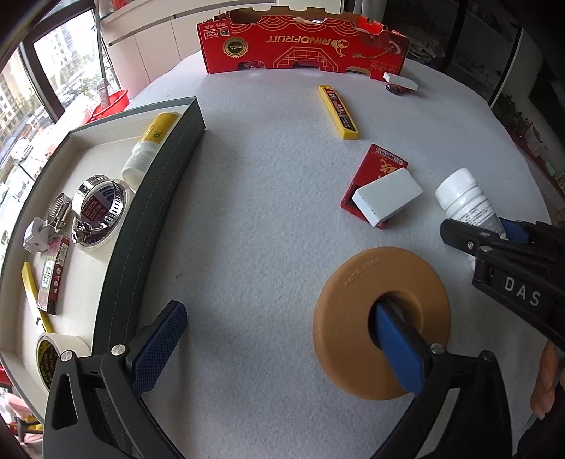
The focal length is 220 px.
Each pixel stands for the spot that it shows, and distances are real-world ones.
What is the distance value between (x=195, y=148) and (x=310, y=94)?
0.141 metres

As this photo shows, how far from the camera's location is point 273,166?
5.96 inches

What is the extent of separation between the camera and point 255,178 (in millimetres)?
147

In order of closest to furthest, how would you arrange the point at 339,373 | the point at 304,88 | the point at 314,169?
the point at 339,373
the point at 314,169
the point at 304,88

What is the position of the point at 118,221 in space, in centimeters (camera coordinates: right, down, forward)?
(-8.9, -1.1, 9.7)

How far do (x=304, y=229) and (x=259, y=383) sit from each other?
92 millimetres

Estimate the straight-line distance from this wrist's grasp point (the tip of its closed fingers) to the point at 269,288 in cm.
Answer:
1.7

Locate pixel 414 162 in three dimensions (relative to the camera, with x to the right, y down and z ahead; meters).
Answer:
(0.122, -0.071, 0.157)

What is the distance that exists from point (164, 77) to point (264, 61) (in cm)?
17.6

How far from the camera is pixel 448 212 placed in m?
0.114

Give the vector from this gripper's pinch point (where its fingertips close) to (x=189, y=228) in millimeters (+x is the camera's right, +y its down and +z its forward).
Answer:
(-57, -43, 1)

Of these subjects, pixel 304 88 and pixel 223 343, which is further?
pixel 304 88

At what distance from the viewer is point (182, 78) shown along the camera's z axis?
0.239m

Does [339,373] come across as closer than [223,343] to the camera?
Yes

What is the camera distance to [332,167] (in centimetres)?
15.1

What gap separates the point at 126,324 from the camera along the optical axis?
0.094 m

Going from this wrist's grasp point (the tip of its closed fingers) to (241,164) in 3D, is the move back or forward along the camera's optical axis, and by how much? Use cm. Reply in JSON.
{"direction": "forward", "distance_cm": 2.3}

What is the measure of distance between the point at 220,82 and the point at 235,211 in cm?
21.2

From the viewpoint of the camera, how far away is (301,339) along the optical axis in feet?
0.344

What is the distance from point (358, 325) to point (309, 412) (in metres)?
0.055

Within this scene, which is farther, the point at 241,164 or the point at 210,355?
the point at 241,164

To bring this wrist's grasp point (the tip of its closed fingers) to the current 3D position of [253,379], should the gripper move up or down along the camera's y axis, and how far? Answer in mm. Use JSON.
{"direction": "down", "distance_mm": 37}

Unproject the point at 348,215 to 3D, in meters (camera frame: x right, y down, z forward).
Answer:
(0.046, -0.017, 0.135)

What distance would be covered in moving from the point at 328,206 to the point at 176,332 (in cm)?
11.7

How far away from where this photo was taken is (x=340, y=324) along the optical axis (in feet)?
0.304

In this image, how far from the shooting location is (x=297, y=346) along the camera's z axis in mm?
103

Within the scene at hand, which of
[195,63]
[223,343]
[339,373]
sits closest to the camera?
[339,373]
